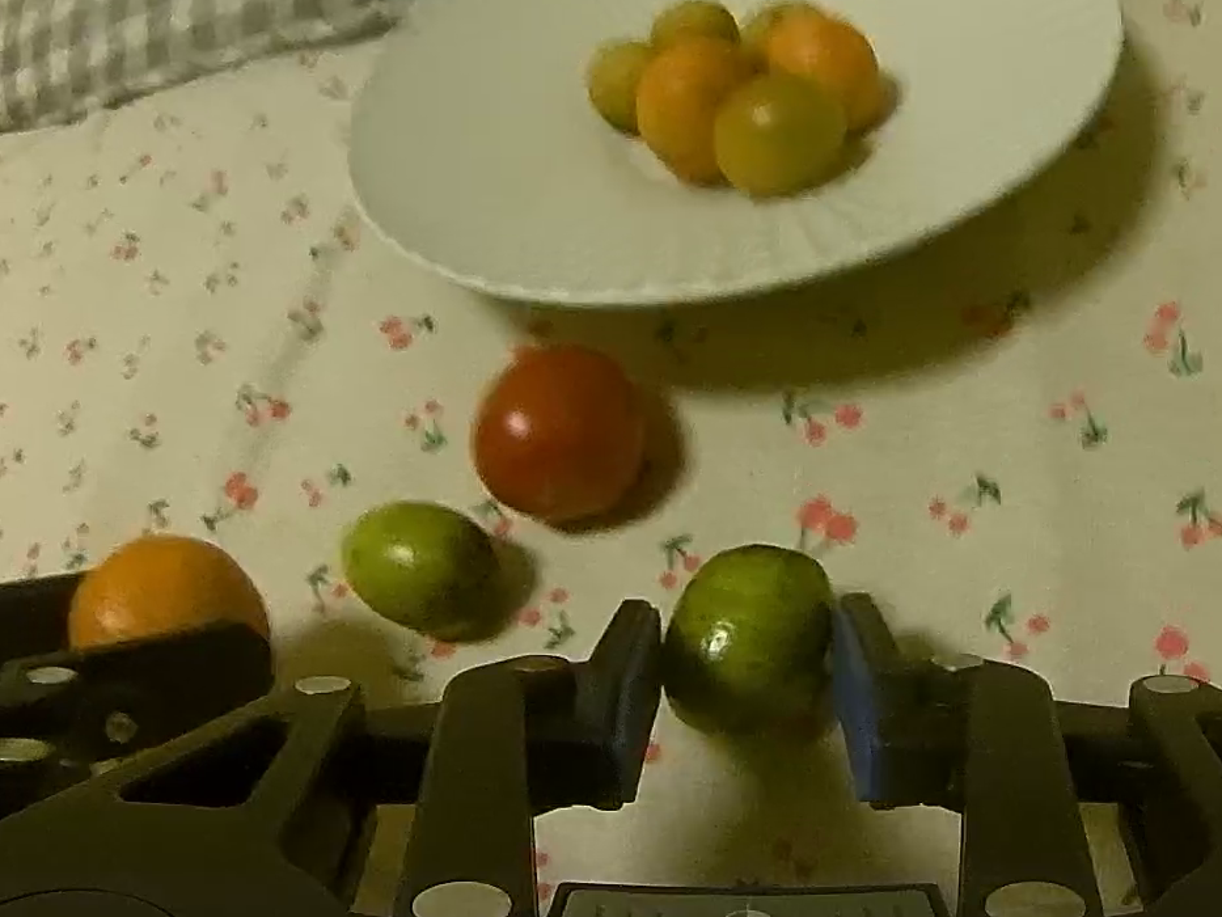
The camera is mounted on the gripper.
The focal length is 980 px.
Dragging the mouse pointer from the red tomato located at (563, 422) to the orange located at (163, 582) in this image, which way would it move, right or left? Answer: Left
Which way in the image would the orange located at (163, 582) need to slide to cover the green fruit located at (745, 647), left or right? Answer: Right
